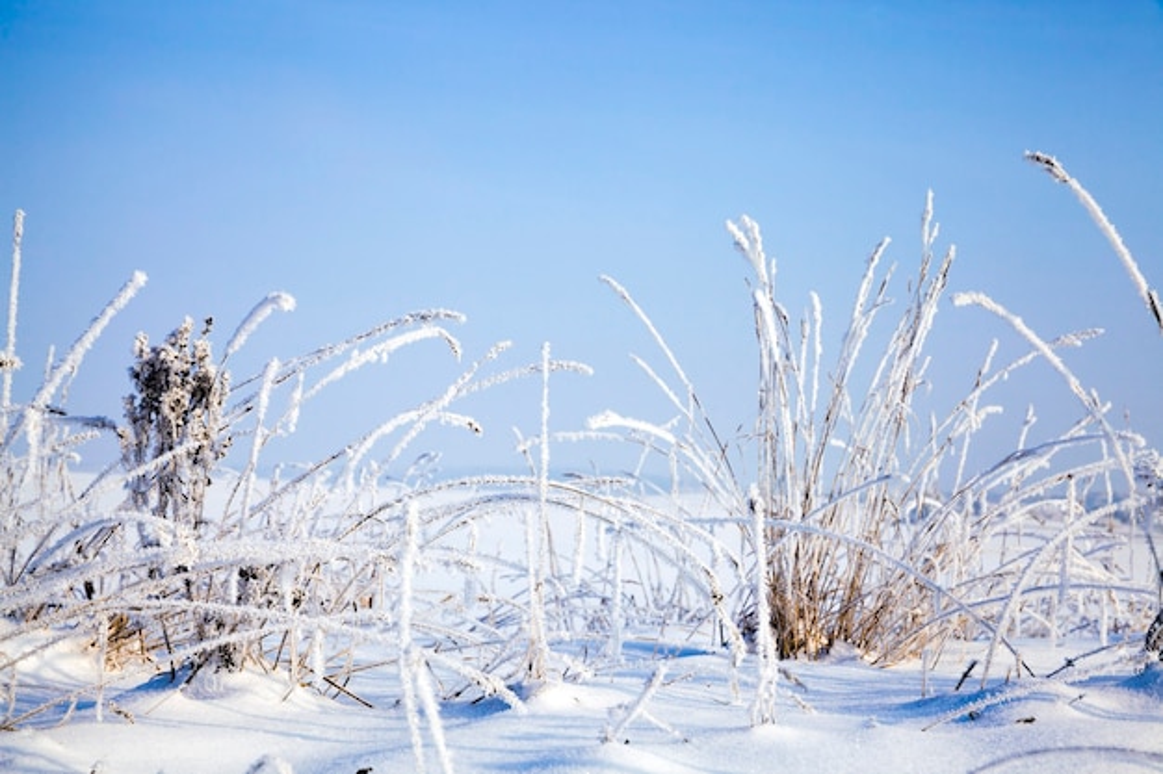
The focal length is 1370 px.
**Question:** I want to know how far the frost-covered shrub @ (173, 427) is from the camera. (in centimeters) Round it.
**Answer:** The depth is 148 centimeters.

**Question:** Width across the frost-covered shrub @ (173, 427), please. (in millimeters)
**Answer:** About 114 millimeters.

